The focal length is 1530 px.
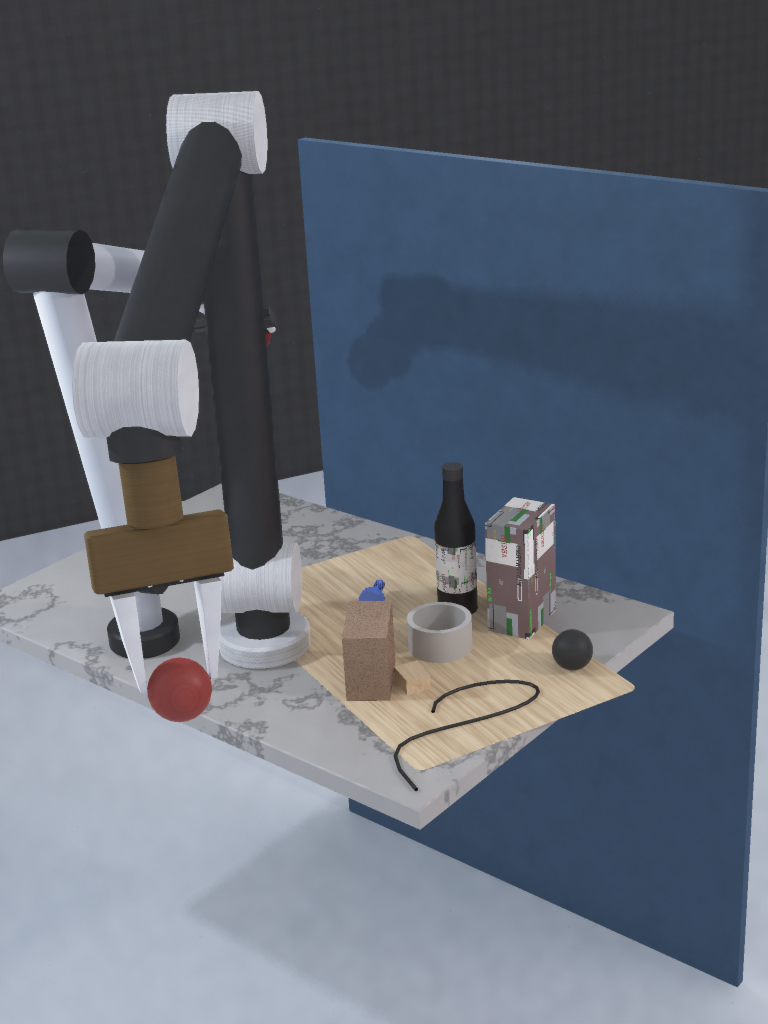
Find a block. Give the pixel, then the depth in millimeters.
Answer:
(412, 677), 2075 millimeters

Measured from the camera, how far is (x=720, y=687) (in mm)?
2571

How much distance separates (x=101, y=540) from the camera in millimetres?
1598

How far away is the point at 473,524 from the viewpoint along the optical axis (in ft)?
7.311

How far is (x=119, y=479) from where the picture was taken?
2077 millimetres

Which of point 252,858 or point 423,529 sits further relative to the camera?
point 252,858

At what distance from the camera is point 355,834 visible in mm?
3272

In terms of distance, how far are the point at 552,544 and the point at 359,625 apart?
1.098 feet

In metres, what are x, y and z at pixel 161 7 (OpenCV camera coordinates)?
(-0.631, -1.430, 4.339)

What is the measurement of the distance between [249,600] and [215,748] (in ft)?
5.083

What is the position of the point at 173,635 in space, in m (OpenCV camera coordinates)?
(-0.306, 0.179, 2.223)

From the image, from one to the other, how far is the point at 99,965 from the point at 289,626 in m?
1.102

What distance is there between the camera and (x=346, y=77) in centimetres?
463.4

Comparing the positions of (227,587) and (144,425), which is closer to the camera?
(144,425)

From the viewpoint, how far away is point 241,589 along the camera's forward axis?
2.125m

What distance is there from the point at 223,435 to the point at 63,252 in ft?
1.123

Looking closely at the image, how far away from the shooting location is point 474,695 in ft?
6.785

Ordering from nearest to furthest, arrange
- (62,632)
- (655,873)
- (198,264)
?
(198,264), (62,632), (655,873)

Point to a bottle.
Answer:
(455, 543)
